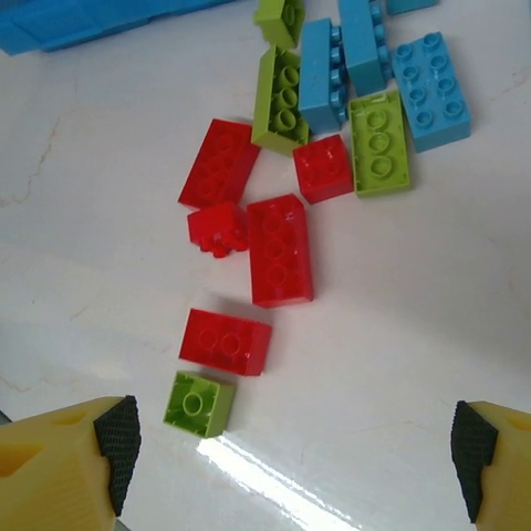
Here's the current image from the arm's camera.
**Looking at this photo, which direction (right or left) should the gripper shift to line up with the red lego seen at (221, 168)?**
Left

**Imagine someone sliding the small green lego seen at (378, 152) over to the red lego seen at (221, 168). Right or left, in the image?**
Left

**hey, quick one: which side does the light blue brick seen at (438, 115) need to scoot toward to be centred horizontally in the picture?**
Left

